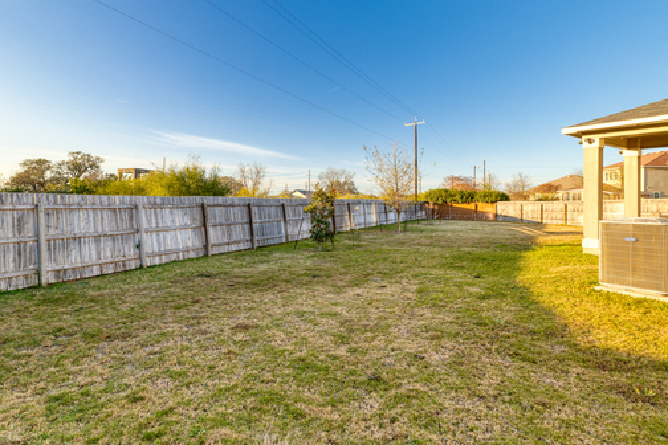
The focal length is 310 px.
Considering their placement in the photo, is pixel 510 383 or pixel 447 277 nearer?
pixel 510 383

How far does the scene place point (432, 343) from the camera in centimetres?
343

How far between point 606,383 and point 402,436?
1.82 meters

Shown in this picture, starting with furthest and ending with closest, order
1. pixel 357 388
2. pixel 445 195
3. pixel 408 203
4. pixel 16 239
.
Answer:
pixel 445 195
pixel 408 203
pixel 16 239
pixel 357 388

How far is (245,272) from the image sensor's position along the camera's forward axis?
23.4 ft

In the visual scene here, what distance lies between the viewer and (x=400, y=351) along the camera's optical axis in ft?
10.6

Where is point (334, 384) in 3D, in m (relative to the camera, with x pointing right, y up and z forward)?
(-0.02, -1.28, 2.57)

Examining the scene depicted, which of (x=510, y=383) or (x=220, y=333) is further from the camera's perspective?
(x=220, y=333)

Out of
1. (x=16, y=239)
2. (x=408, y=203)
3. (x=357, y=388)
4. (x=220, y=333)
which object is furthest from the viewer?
(x=408, y=203)

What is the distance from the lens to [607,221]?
4.77 meters

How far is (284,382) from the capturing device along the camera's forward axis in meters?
2.59

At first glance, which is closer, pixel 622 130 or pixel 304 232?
pixel 622 130

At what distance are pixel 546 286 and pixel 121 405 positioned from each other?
20.2 feet

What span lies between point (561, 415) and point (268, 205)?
10.7 m

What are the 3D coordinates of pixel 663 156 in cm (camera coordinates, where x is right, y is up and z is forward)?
(3527, 737, 3723)

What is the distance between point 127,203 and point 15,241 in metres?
2.39

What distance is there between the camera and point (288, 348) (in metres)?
3.22

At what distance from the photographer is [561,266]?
7.01 m

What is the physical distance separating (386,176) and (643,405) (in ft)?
56.3

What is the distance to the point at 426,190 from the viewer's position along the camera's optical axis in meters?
34.2

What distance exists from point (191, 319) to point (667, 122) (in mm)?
9787

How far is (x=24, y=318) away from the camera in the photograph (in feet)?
12.9

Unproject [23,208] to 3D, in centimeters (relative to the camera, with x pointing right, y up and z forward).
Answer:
(-600, 27, 534)
